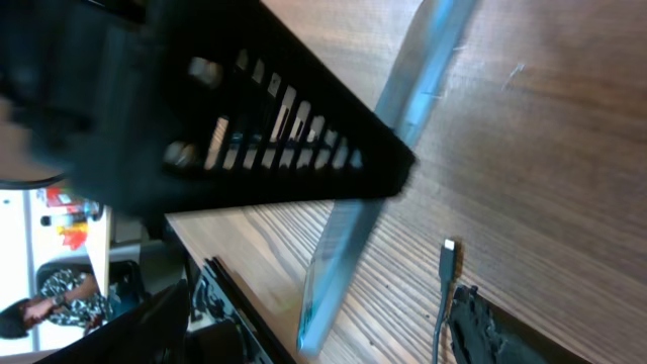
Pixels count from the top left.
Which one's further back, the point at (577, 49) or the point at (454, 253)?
The point at (454, 253).
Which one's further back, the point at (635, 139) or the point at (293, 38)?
The point at (635, 139).
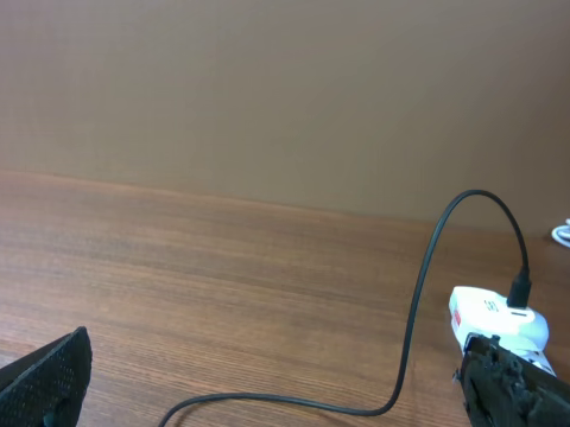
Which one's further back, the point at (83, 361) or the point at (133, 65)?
The point at (133, 65).
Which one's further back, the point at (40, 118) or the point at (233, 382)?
The point at (40, 118).
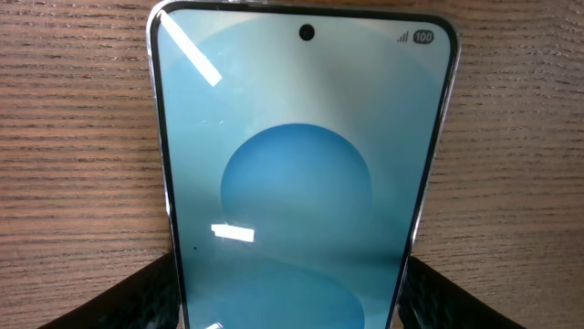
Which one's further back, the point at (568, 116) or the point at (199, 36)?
The point at (568, 116).
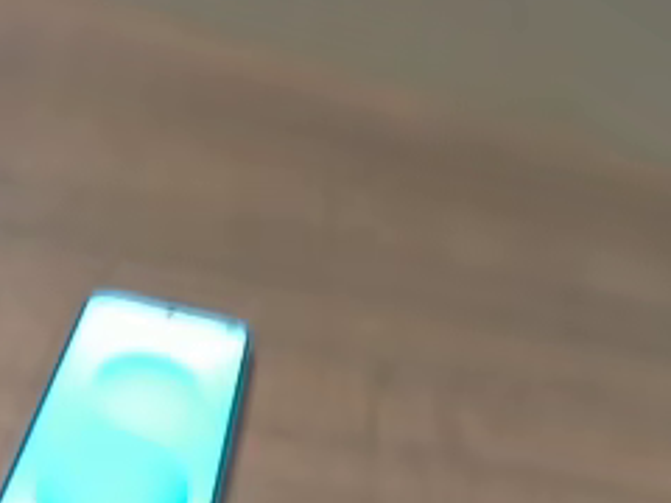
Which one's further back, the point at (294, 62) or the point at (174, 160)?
The point at (294, 62).
